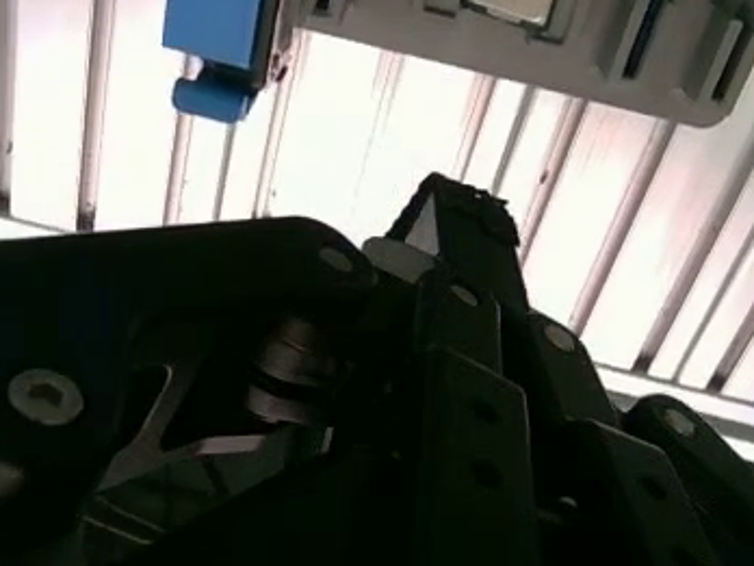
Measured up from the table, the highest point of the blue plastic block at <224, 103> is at 16.5 cm.
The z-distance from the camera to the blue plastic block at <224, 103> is 19.9 cm.
